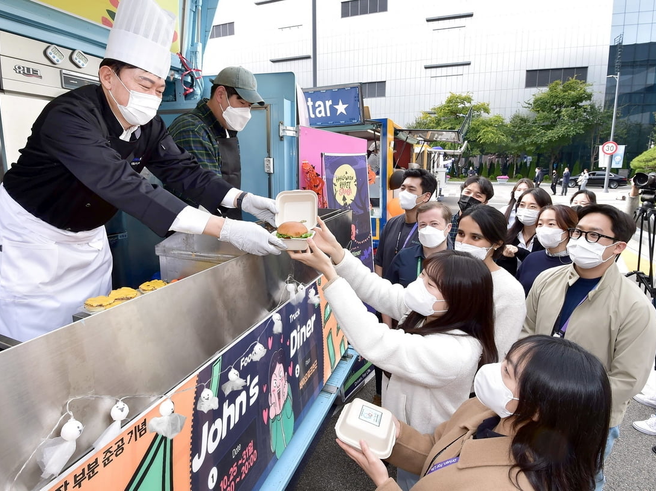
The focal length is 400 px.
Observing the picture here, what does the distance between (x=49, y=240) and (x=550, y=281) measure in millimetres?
2727

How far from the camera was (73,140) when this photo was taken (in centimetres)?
161

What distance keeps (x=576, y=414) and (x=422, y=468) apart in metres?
0.77

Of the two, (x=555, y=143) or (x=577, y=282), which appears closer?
(x=577, y=282)

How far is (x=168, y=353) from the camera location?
1266 mm

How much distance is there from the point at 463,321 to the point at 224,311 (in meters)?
0.98

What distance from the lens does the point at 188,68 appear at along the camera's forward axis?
147 inches

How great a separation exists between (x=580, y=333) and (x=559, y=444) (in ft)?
3.71

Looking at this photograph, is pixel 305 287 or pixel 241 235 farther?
pixel 305 287

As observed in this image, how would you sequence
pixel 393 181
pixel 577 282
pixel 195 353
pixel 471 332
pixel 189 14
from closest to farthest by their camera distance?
pixel 195 353
pixel 471 332
pixel 577 282
pixel 189 14
pixel 393 181

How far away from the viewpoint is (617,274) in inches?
80.1

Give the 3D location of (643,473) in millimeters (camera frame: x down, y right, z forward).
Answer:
(1555, 2150, 2768)

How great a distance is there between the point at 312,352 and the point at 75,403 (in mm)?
1571

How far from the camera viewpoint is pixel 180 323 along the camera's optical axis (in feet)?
4.35

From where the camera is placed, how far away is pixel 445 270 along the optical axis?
169cm

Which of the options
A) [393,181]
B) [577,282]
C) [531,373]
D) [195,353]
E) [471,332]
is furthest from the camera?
[393,181]

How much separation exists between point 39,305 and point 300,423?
1.46m

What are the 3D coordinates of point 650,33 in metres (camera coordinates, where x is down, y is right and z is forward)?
(-17.63, 26.78, 33.70)

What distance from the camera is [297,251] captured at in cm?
181

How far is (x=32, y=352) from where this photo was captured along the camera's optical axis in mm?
866

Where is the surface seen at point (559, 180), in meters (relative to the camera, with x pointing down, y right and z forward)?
(-5.09, 18.07, 31.59)

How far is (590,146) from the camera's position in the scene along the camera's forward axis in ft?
107

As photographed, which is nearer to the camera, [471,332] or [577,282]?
[471,332]
